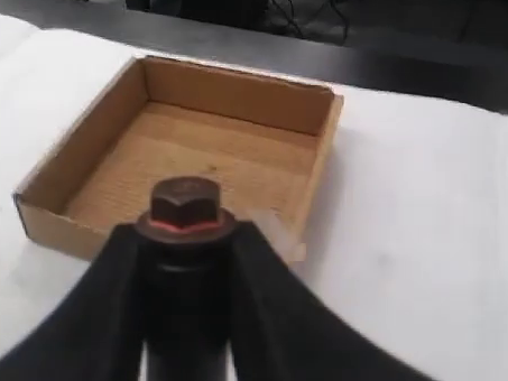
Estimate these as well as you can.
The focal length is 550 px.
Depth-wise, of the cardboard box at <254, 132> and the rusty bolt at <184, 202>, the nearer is the rusty bolt.
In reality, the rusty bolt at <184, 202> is 1.3 centimetres wide.
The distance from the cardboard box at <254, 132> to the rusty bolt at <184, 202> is 29.8 centimetres.
